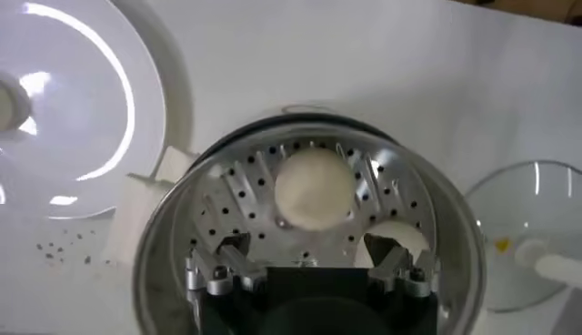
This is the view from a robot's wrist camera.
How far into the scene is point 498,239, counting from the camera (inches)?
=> 18.8 in
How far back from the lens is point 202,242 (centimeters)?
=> 31.1 cm
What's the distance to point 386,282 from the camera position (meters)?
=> 0.151 m
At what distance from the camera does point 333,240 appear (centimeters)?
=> 31.5 cm
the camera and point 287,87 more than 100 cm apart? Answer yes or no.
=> No
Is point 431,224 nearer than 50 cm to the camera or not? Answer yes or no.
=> Yes
